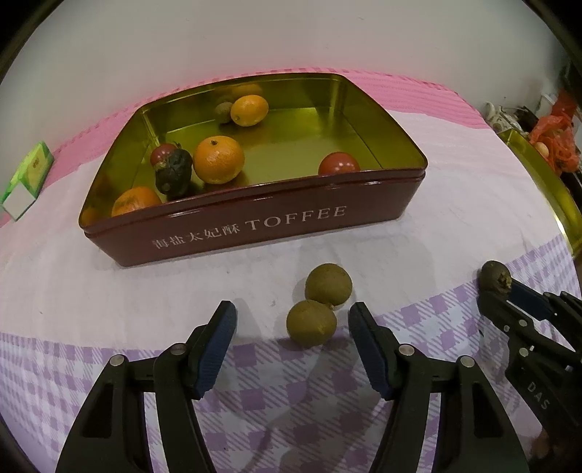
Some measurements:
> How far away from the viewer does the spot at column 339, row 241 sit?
0.147 meters
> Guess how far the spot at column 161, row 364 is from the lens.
0.062 meters
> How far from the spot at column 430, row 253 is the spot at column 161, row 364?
0.174 meters
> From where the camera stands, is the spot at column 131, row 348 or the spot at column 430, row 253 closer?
the spot at column 131, row 348
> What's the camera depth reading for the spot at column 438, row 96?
0.303 meters
